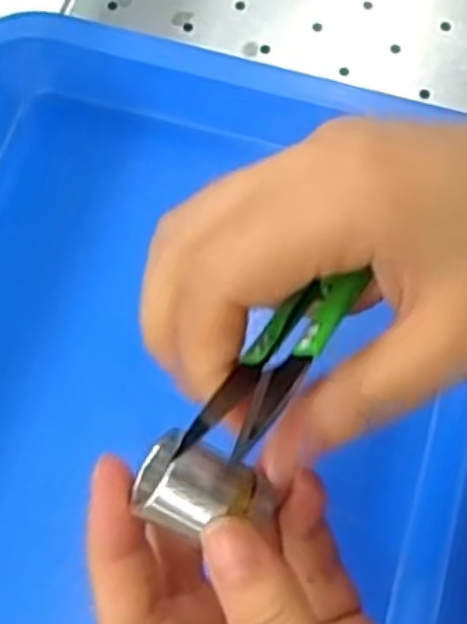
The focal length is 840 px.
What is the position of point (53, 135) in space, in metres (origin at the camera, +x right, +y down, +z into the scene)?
(-0.080, -0.079, 0.376)

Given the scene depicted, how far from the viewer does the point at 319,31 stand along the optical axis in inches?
15.61

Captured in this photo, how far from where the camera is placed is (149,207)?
381 millimetres

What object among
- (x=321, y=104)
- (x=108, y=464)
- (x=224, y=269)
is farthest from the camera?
(x=321, y=104)

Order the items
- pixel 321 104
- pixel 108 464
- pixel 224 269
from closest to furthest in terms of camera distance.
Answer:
pixel 224 269, pixel 108 464, pixel 321 104

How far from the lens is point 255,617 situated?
19.6 centimetres

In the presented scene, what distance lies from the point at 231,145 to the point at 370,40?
8.7 centimetres

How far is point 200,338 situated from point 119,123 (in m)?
0.215

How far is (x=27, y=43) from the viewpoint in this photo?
0.366m

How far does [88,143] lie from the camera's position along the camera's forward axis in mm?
378

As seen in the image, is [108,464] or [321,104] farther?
[321,104]

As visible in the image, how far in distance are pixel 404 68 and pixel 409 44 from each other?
1.3 centimetres

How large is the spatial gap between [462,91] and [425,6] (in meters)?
0.048

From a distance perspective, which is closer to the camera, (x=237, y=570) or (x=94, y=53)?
(x=237, y=570)

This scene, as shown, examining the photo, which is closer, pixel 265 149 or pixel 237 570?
pixel 237 570

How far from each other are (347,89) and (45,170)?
136 millimetres

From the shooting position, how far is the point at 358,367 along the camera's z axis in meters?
0.196

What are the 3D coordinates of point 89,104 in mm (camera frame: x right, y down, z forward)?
(-65, -95, 383)

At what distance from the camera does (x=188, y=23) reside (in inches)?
15.77

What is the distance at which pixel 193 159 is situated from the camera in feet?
1.253

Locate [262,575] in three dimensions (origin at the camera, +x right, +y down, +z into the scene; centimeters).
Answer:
(0.7, 6.0, 19.9)

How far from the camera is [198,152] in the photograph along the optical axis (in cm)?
38.2
